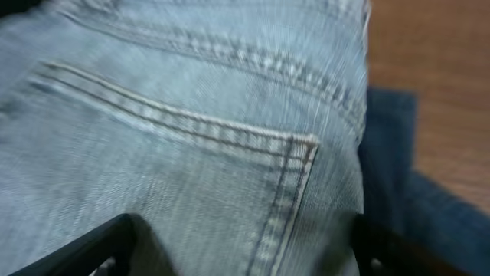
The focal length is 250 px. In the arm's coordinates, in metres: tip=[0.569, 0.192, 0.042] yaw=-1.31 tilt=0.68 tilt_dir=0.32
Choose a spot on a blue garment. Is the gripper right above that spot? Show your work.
Blue garment: pixel (410, 206)
Spot straight below the gripper: (243, 226)
Offset right in the image ≈ 0.092 m
Offset up in the image ≈ 0.006 m
Image right, in the arm's axes = (cos(yaw), sin(yaw)) = (cos(-1.31), sin(-1.31)) = (0.258, -0.966)
Image up, in the arm's axes = (-sin(yaw), cos(yaw)) = (0.966, 0.258)
Move = offset right · image right + offset up · image up = 0.092 · (0.258, -0.966) + 0.006 · (0.966, 0.258) = (0.030, -0.087) m
New position = tip + move = (0.569, 0.192) + (0.030, -0.087) = (0.599, 0.105) m
Length of the move = √(0.030² + (-0.087)²) = 0.092 m
Lined up (within 0.02 m)? 0.092 ≥ 0.02, so no
